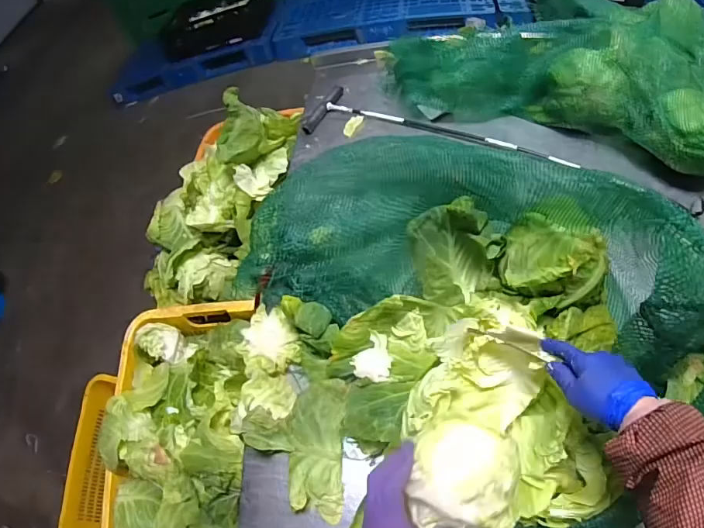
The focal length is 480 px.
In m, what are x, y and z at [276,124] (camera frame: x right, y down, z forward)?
(-0.166, -0.302, 0.995)

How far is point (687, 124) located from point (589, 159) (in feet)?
0.631

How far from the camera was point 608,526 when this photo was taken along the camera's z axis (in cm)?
43.9

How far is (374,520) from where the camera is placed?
1.416ft

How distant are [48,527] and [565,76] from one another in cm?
233.8

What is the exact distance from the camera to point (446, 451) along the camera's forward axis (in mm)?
419

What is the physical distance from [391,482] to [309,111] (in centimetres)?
73.8

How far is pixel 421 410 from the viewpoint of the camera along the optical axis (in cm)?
49.3

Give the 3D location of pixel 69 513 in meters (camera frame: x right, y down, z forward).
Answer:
(-1.007, 0.777, 1.259)

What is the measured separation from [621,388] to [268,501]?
0.469 meters

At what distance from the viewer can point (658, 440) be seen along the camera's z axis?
1.025ft

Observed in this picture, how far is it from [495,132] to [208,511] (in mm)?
849

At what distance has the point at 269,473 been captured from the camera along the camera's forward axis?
1.979 ft

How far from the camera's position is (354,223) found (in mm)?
662

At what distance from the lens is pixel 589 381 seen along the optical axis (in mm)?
395

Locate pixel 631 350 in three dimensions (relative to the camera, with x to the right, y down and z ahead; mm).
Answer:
(278, 79, 413)

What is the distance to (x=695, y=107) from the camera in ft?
1.886
